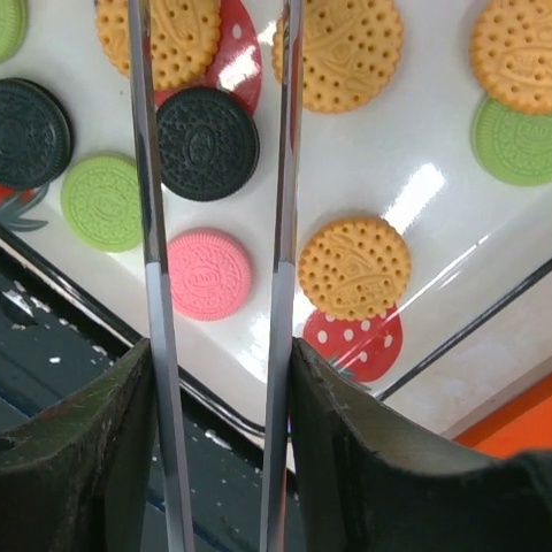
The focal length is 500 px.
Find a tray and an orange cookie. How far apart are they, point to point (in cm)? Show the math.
Tray: at (389, 163), depth: about 20.9 cm
Orange cookie: at (354, 259), depth: about 21.6 cm
Difference across the image: about 4.2 cm
Depth difference = 21.6 - 20.9 = 0.7 cm
Straight-line distance = sqrt(difference across the image^2 + depth difference^2) = sqrt(4.2^2 + 0.7^2) = 4.3 cm
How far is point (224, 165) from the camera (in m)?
0.204
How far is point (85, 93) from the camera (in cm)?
20.9
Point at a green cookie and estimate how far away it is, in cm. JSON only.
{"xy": [530, 148], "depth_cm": 19.5}
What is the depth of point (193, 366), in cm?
25.5
